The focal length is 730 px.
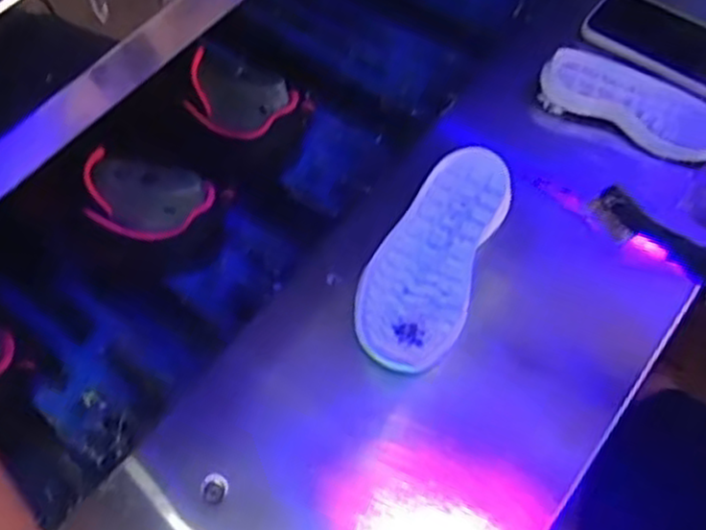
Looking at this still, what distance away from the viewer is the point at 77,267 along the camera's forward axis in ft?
1.950

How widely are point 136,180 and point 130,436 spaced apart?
19.6 cm

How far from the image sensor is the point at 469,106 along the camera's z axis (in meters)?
0.753

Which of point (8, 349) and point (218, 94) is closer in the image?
point (8, 349)

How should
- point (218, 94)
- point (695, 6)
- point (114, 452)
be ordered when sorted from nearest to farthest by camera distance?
1. point (114, 452)
2. point (218, 94)
3. point (695, 6)

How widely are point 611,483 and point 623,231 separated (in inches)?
12.15

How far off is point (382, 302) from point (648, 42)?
17.32 inches

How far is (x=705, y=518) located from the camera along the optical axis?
681mm

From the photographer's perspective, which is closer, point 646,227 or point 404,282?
point 646,227

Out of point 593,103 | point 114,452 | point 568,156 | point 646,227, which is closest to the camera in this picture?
point 646,227

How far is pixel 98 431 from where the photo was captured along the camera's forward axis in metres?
0.559

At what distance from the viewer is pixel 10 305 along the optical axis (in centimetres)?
57.7

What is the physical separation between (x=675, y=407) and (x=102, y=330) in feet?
1.698

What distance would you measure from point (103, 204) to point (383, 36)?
384 mm

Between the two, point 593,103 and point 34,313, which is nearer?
point 34,313

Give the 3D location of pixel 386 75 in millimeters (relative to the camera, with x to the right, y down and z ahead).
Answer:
(31, -193, 744)

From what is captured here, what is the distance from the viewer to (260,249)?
2.090 feet

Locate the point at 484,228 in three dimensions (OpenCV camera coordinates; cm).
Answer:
(10.2, -3.1, 61.3)

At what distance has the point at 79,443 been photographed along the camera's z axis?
0.556 metres

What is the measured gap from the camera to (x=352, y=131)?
720 millimetres

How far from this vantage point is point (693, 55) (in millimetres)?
771

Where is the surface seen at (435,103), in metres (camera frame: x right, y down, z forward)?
(0.077, -0.161, 0.732)

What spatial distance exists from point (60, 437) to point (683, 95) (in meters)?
0.610
